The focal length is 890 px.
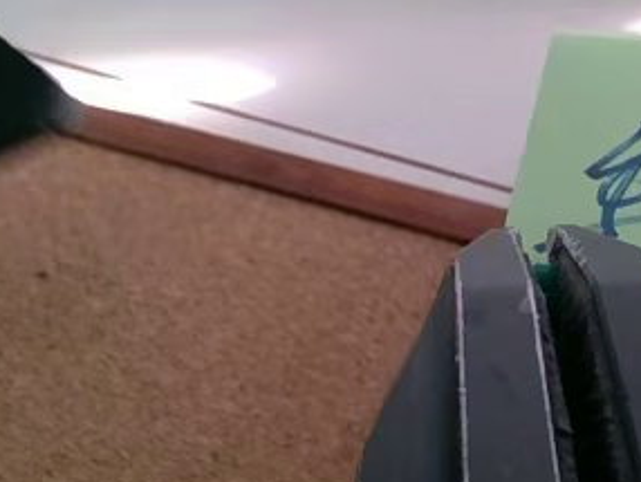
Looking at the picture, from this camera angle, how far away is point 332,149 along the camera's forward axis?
30.7cm

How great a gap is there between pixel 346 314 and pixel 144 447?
0.06 metres

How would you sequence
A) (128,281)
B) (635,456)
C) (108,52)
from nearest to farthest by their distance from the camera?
(635,456), (128,281), (108,52)

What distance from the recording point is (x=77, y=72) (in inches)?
13.80

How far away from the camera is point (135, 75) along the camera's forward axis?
348mm

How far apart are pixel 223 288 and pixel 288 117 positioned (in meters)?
0.10

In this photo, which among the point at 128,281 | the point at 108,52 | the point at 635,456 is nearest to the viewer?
the point at 635,456

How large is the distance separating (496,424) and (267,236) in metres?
0.20

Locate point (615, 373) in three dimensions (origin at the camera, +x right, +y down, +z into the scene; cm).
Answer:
(2.3, 1.0, 6.6)

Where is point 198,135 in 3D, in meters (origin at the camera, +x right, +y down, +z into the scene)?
(-0.039, -0.034, 0.294)

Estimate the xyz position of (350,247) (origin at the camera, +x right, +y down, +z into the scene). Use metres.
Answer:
(0.009, 0.002, 0.251)

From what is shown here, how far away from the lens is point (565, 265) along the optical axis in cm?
8.7

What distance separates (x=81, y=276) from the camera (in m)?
0.25

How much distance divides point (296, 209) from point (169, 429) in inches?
3.29

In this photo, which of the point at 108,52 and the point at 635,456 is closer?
the point at 635,456

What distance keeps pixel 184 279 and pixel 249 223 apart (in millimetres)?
28

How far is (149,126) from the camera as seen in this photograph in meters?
0.30

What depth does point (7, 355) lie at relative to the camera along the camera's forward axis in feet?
0.74

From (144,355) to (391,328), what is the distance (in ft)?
0.20

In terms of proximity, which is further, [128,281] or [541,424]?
[128,281]

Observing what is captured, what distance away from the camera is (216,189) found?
0.27 meters

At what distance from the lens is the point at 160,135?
296mm
